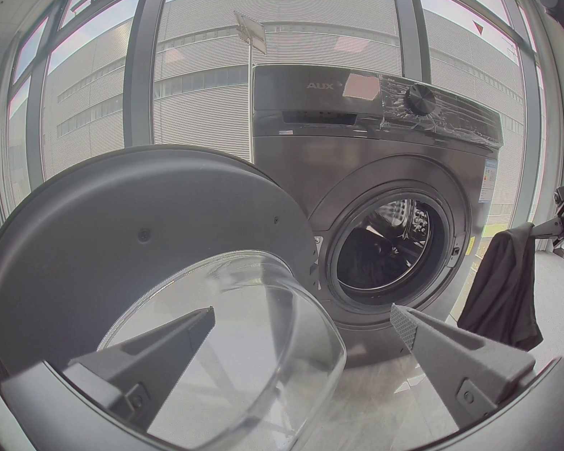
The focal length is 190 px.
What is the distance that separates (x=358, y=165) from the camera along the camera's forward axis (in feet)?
0.98

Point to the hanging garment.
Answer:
(505, 284)

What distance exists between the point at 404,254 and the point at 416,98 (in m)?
0.55

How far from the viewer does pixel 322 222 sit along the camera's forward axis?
348 millimetres

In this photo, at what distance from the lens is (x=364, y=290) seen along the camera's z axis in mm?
498

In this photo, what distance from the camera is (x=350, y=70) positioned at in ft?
0.79

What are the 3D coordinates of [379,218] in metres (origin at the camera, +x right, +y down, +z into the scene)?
(0.366, -0.025, 0.652)

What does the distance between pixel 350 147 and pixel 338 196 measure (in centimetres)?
9.1

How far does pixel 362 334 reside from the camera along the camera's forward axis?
1.510 ft

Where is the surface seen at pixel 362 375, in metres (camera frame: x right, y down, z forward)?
(0.268, 0.530, 0.516)

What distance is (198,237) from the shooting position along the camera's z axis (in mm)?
129

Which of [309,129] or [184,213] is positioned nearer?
[184,213]

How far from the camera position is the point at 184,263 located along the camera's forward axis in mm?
123

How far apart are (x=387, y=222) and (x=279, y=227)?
618 millimetres

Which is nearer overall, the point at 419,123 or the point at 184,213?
the point at 184,213

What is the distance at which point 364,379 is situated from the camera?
50.1 cm

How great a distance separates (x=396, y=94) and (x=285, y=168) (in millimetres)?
241

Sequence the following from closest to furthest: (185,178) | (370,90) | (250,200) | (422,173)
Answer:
(185,178)
(250,200)
(370,90)
(422,173)
